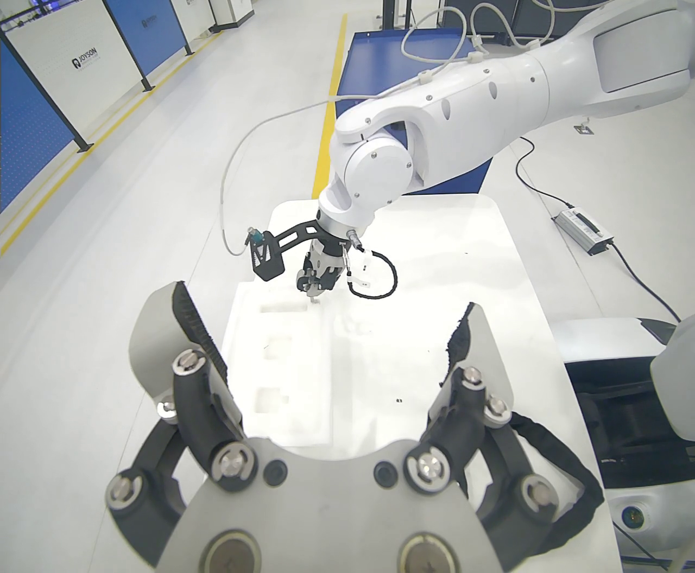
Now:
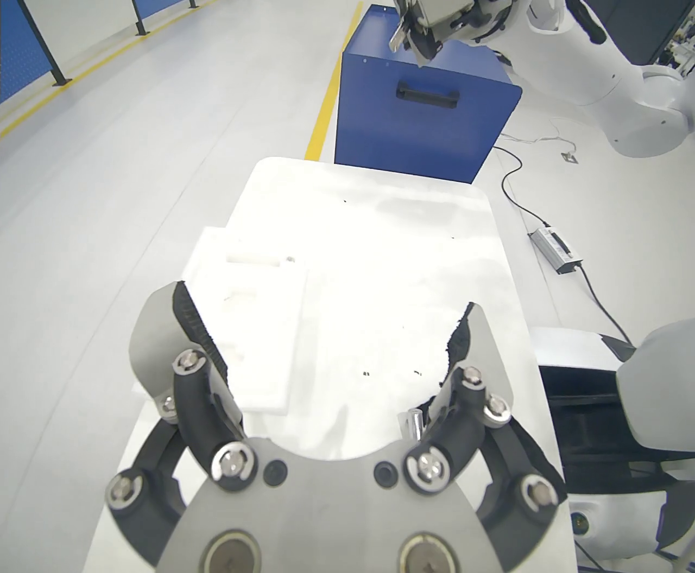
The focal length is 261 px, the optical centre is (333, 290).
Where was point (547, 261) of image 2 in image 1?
[576, 243]
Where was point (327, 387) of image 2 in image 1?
[365, 416]
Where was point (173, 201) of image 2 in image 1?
[201, 244]
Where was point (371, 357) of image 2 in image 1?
[403, 383]
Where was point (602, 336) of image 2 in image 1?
[641, 320]
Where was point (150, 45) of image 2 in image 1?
[158, 98]
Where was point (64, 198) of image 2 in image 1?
[106, 256]
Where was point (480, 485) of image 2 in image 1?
hidden
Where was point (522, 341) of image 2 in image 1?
[549, 348]
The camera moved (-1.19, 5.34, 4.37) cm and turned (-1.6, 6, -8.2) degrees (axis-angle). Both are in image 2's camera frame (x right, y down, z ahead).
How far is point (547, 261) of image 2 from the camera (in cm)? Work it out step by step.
Same point in image 1: (576, 243)
Lens distortion: too large to triangulate
Estimated depth ~ 138.8 cm
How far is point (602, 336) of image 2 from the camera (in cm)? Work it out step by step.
Same point in image 1: (641, 320)
Lens distortion: too large to triangulate
Estimated depth ~ 77.6 cm
